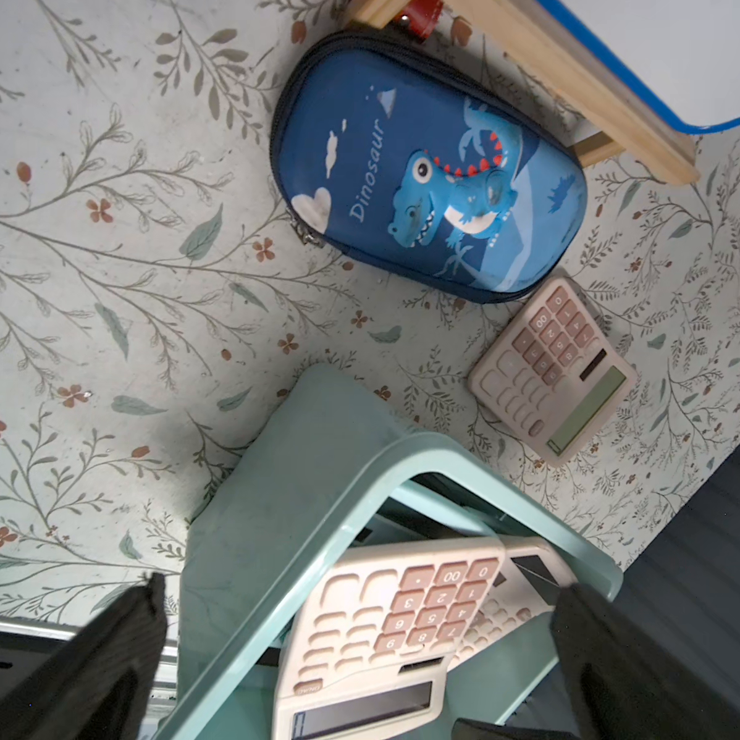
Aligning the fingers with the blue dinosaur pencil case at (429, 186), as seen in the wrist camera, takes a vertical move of 6.8 cm up.
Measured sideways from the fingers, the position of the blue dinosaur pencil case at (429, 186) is 4.4 cm right.
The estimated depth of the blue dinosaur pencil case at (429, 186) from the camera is 24.0 cm.
